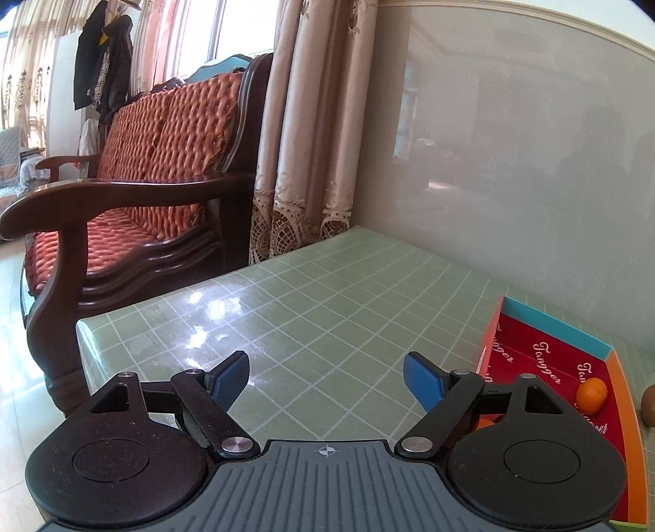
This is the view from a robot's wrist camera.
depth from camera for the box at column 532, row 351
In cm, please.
28.2
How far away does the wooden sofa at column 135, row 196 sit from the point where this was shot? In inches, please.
17.4
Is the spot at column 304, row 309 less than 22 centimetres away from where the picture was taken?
no
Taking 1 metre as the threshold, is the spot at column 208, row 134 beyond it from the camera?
no
